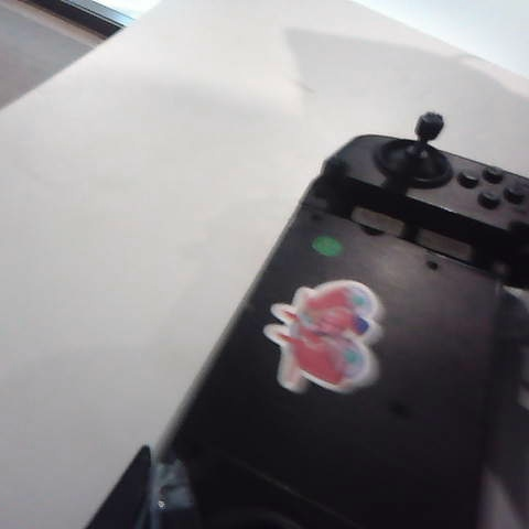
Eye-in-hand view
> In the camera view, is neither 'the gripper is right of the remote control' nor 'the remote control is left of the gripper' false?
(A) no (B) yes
(A) no
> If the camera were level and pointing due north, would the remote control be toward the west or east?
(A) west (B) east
(B) east
